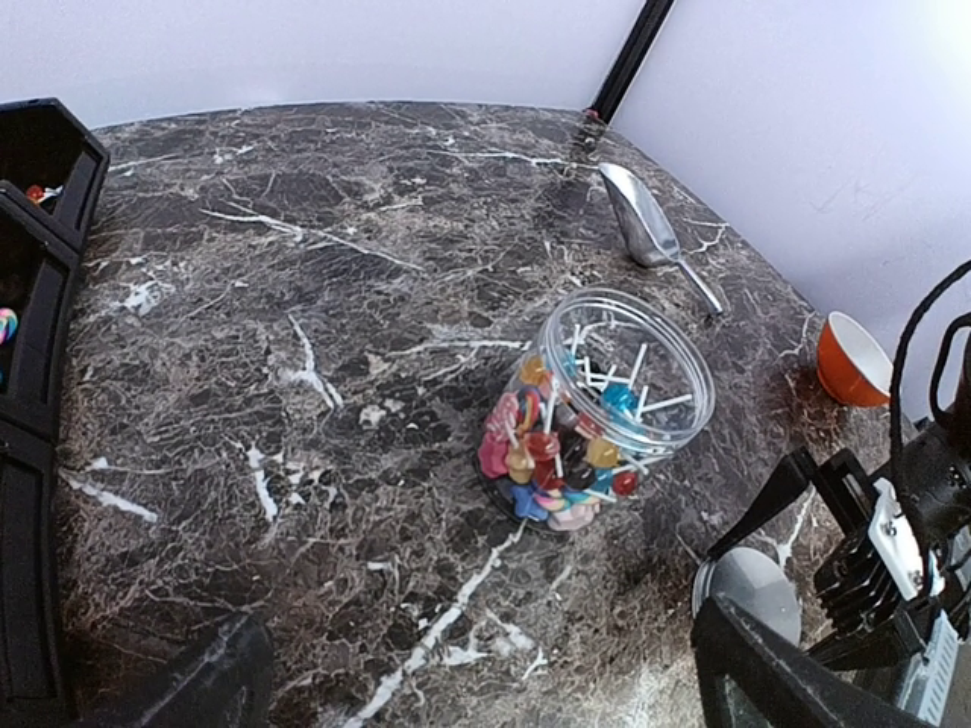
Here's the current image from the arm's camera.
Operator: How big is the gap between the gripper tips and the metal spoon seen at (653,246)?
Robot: 41.8 centimetres
